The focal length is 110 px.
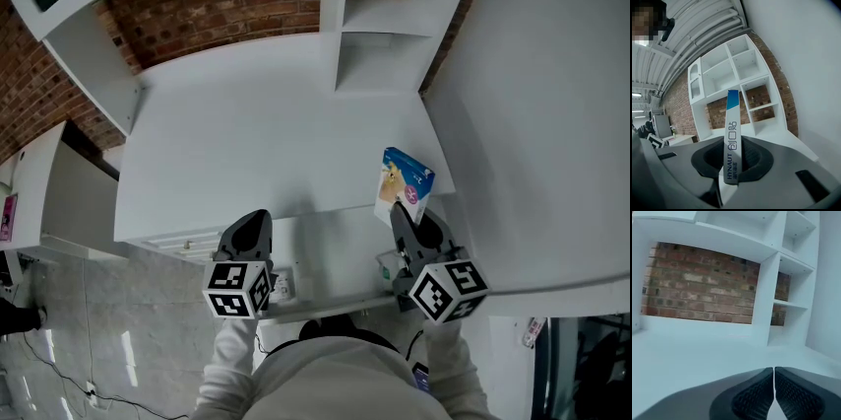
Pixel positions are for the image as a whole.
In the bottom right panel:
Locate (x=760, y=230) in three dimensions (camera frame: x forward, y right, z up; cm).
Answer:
(65.2, 12.8, 58.7)

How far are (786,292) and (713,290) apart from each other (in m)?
0.57

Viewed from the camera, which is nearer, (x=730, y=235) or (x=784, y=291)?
(x=730, y=235)

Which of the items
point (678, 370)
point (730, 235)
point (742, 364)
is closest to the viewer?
point (678, 370)

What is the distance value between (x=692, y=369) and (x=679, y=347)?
0.17m

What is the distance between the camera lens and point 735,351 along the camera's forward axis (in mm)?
484

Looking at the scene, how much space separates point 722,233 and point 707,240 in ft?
0.41

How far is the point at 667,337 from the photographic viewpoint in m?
0.55

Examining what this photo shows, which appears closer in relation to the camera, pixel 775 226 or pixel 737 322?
pixel 775 226

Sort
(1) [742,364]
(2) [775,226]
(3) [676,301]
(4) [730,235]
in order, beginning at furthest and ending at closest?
(3) [676,301], (2) [775,226], (4) [730,235], (1) [742,364]

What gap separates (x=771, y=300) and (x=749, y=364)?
0.30 meters

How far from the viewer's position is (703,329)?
0.67 meters

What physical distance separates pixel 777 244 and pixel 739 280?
13.88 inches

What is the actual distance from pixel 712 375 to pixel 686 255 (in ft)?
2.26

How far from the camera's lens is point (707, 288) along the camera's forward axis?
0.72 meters

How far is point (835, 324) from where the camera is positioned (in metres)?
0.63

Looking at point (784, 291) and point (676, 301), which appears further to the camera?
point (784, 291)

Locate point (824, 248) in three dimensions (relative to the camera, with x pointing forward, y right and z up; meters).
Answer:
(0.734, 0.778, 0.648)

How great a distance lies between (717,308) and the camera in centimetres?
75.5

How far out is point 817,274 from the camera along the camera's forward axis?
825 mm

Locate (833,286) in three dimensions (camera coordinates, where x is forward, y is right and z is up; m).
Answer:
(0.654, 0.763, 0.243)

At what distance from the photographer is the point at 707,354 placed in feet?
1.43

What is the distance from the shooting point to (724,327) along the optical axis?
69.8 cm
